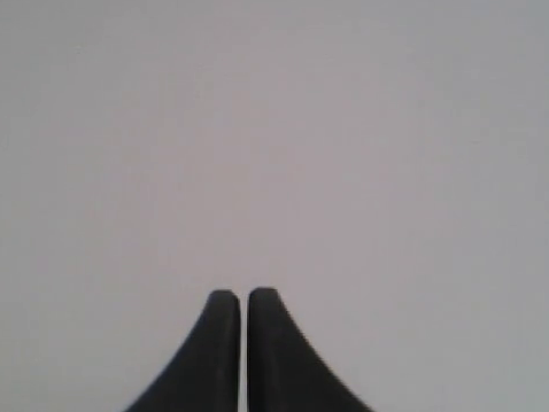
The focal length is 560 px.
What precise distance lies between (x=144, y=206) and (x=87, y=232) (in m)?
0.06

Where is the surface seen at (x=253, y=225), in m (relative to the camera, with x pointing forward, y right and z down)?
(0.554, -0.021, 0.019)

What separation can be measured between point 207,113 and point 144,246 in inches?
5.63

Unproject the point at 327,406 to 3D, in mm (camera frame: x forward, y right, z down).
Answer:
(76, 7, 26)

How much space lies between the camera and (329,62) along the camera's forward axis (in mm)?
541

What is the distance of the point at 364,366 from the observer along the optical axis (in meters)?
0.58

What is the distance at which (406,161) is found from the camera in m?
0.56

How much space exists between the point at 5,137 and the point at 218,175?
20.4 centimetres

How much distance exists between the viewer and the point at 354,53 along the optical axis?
54.2 cm

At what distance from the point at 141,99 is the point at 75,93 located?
0.06 meters

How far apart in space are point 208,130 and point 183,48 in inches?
3.16

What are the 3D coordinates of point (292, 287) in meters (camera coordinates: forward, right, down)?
(0.566, 0.017, 0.080)

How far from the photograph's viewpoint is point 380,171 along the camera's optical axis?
1.833ft

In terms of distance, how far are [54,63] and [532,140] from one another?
0.47 meters

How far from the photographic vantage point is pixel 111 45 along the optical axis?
1.706ft

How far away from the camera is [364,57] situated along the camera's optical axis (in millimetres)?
543

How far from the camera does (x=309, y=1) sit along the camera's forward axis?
0.53 meters

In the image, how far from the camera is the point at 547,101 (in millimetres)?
563
